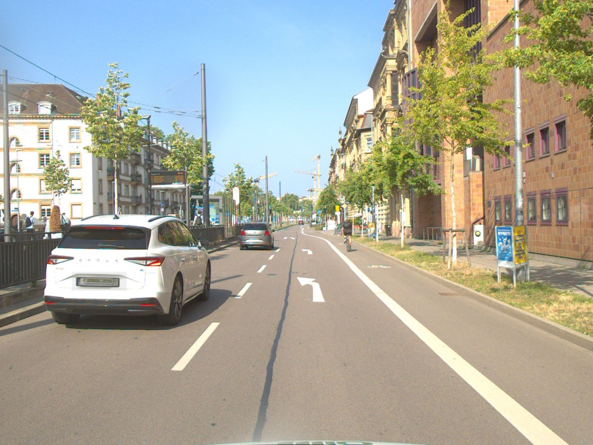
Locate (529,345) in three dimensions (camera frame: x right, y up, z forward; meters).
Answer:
(2.99, -1.50, 7.70)

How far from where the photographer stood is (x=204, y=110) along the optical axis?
110 feet

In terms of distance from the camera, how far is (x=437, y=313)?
10258mm

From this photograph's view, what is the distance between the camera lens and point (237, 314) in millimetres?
10004

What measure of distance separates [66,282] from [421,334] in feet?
15.6

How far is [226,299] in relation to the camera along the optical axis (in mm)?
11852

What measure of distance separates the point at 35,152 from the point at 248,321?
75976mm

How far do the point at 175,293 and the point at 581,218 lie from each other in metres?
12.2

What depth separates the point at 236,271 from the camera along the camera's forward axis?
60.6 feet

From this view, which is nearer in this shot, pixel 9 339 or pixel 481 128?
pixel 9 339

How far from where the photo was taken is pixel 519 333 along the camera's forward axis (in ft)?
27.7

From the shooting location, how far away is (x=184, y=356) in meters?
6.89

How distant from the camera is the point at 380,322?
30.6ft

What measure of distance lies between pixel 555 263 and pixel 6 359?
15295 millimetres

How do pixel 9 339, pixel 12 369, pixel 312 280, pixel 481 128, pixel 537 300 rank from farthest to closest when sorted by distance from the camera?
pixel 481 128 → pixel 312 280 → pixel 537 300 → pixel 9 339 → pixel 12 369

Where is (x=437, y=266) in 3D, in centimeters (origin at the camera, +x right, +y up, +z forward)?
(453, -133, 1930)

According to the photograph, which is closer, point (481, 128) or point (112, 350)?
point (112, 350)

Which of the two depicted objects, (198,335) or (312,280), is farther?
(312,280)

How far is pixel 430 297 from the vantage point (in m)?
12.5

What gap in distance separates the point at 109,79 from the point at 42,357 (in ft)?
42.5

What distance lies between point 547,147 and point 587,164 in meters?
3.23

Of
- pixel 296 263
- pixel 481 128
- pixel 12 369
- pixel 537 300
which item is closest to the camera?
pixel 12 369

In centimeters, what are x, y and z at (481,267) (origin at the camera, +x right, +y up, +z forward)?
(532, -123, 1719)
